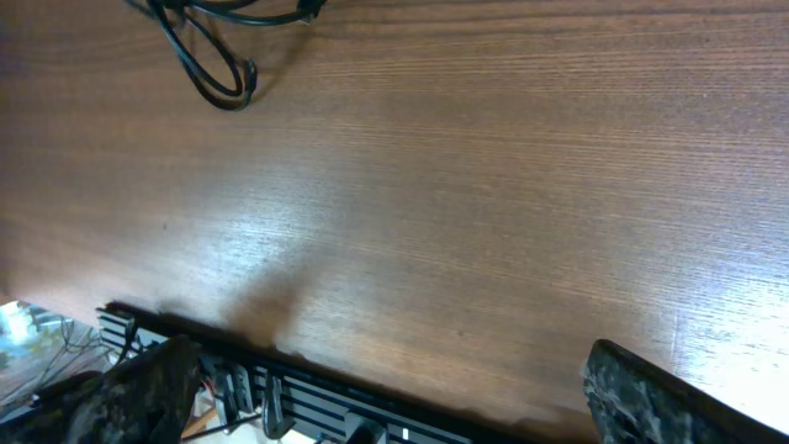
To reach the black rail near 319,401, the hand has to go left.
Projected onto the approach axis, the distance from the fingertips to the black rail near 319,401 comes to 228 mm.
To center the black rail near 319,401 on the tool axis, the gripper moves 76 mm to the left and 274 mm down.
